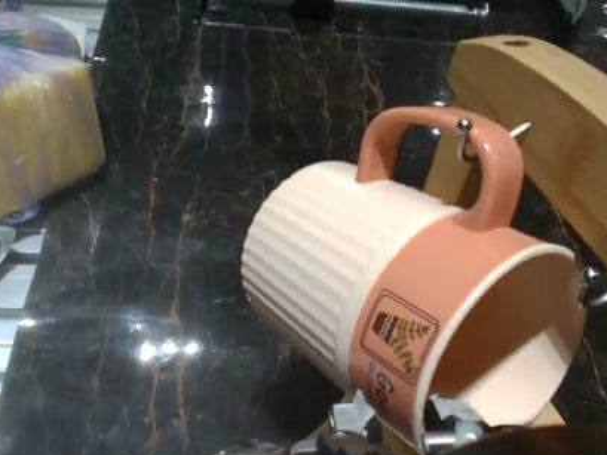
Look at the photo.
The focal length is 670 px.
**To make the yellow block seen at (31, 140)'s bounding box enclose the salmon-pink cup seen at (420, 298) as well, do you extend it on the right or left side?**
right

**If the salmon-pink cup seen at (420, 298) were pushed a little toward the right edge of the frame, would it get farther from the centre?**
yes

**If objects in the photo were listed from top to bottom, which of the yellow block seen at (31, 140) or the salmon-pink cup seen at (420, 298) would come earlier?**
the yellow block

